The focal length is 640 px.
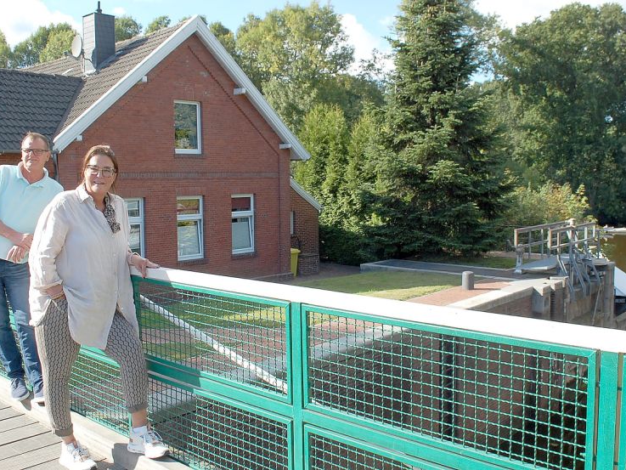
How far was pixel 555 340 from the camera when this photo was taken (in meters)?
2.35

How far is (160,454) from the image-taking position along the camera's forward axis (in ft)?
12.3

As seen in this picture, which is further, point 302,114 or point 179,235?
point 302,114

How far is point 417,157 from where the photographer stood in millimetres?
20111

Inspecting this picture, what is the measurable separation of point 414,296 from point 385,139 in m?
8.60

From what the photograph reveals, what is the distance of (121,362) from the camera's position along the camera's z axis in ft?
12.2

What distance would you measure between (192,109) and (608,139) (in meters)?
40.5

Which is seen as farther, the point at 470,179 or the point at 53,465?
the point at 470,179

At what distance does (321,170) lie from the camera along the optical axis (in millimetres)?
25307

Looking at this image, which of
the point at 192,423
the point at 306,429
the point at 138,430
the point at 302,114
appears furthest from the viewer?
the point at 302,114

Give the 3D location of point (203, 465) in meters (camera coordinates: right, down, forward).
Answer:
(-0.65, 1.35, 3.78)

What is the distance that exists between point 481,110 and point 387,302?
715 inches

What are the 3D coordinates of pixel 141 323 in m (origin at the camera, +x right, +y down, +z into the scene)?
(-1.08, 0.56, 4.05)

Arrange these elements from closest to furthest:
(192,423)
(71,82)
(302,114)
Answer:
(192,423) → (71,82) → (302,114)

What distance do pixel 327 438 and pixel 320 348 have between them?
1.83ft

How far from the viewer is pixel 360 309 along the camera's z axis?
295cm

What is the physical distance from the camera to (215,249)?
59.8 ft

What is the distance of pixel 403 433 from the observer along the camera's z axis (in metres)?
2.82

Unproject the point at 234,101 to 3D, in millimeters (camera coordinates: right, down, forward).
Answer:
(-2284, -3852, 18554)

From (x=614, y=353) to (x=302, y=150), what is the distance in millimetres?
18932

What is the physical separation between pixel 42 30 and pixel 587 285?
59.1 metres

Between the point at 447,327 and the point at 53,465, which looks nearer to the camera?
the point at 447,327

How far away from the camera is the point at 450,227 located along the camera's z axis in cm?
2058
